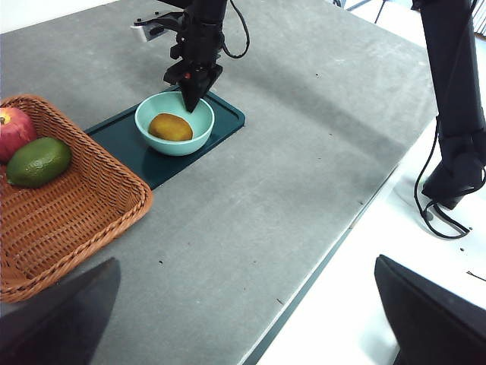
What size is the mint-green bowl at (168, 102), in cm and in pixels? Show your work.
Actual size ~ 11.9 cm
Edge pixels: (136, 110), (209, 135)
Size in the image = sqrt((209 - 136)**2 + (135 - 110)**2) = 77 px
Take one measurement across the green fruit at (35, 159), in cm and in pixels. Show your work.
Actual size ~ 5.4 cm
Edge pixels: (27, 145), (48, 181)
Size in the image = sqrt((48 - 27)**2 + (181 - 145)**2) = 42 px
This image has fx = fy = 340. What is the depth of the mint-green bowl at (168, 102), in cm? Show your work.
Depth = focal length * actual size / size in the image = 340 * 11.9 / 77 = 52.5 cm
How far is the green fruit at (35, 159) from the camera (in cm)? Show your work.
Depth = focal length * actual size / size in the image = 340 * 5.4 / 42 = 43.7 cm
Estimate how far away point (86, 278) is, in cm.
10.4
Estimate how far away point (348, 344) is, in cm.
41.1
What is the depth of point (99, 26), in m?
0.79
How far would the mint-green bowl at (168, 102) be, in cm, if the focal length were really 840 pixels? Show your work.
Depth = focal length * actual size / size in the image = 840 * 11.9 / 77 = 129.8 cm
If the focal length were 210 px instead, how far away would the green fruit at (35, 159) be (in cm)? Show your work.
Depth = focal length * actual size / size in the image = 210 * 5.4 / 42 = 27.0 cm
